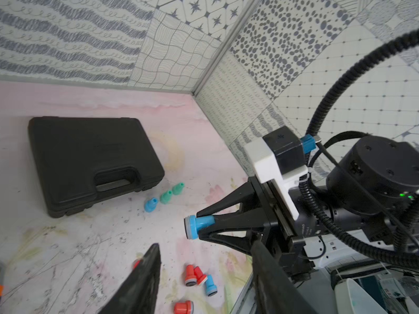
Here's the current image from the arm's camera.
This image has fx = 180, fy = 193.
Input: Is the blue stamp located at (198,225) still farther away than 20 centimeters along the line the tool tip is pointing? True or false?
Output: False.
